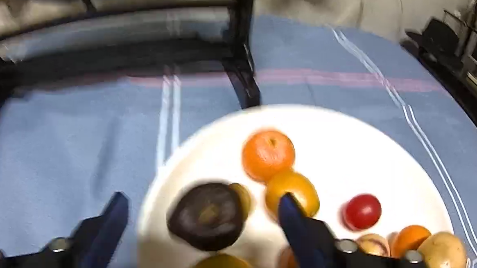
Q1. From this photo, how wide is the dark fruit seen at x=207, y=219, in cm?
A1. roughly 4.5 centimeters

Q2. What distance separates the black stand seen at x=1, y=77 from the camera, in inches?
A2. roughly 10.1 inches

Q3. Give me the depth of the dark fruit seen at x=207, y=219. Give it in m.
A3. roughly 0.150 meters

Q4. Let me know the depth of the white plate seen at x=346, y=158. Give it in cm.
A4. roughly 20.6 centimeters

